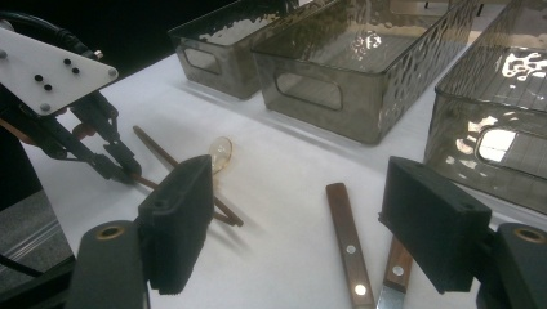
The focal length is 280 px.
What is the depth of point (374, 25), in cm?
45.5
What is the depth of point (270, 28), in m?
0.360
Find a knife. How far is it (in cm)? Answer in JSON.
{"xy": [399, 260], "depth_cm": 17.4}
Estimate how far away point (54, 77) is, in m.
0.203
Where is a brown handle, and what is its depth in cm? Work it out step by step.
Position in the image: (358, 280)
Edge pixels: (339, 248), (359, 243)
Size in pixels = √((359 - 339)² + (248 - 243)²) = 21 px
Real size ≈ 1.4 cm
Distance from the camera = focal length × real size / size in pixels = 280 × 1.4 / 21 = 18.7 cm
